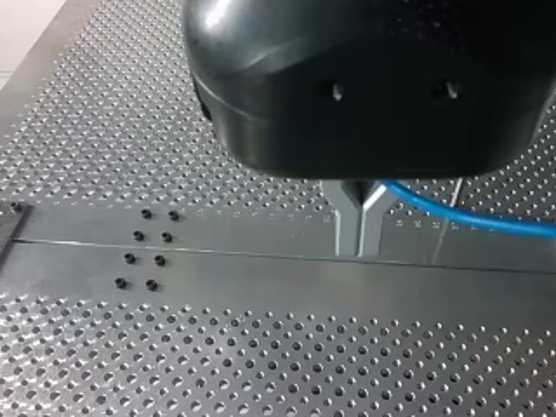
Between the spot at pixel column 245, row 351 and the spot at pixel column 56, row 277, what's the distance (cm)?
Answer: 20.9 centimetres.
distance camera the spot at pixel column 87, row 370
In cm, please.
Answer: 47.2 centimetres.
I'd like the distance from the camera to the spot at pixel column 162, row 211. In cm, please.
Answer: 59.4 centimetres.
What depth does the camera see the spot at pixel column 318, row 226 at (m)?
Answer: 0.569 metres.
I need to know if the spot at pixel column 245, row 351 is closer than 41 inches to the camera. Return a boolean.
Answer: True
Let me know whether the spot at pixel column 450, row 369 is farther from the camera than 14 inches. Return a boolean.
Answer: True
